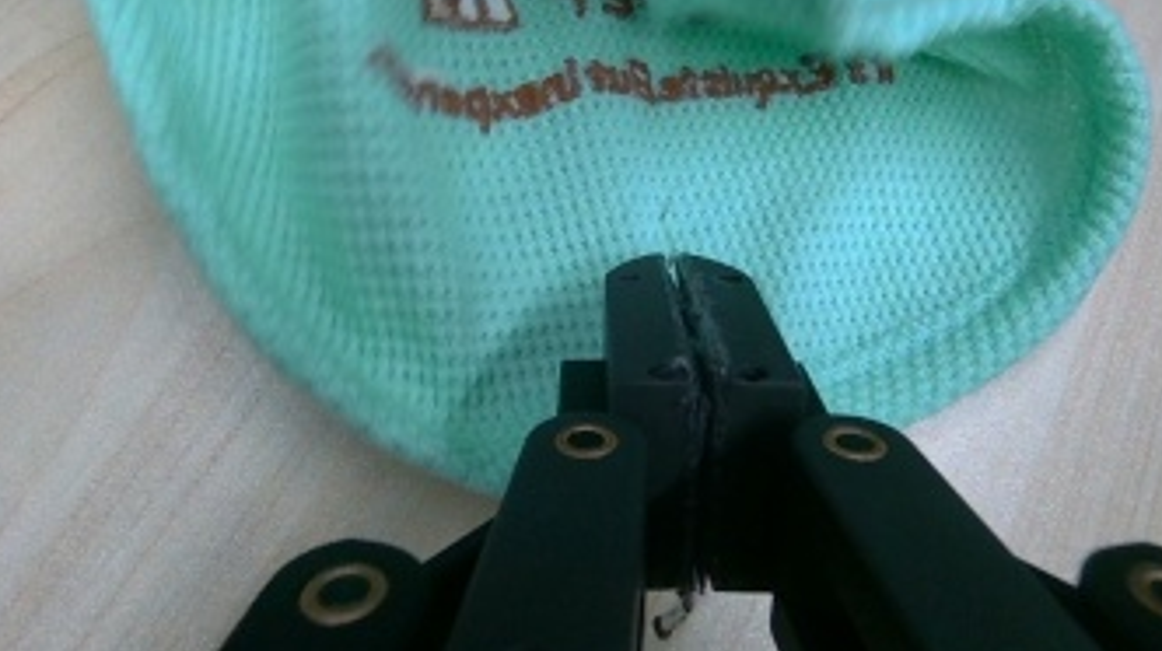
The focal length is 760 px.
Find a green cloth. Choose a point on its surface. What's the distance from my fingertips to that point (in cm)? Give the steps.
Where the fingertips would meet: at (670, 323), depth ≈ 11.4 cm
Green cloth: at (495, 71), depth ≈ 10.3 cm
Ahead = object depth - fingertip depth = 10.3 - 11.4 = -1.1 cm
Right of the fingertips ≈ -2.5 cm
Down from the fingertips ≈ -3.5 cm
Distance = √(ahead² + right² + down²) = √((-1.1)² + (-2.5)² + (-3.5)²) = 4.4 cm
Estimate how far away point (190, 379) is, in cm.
10.5
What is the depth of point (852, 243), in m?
0.106
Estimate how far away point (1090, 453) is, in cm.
12.0
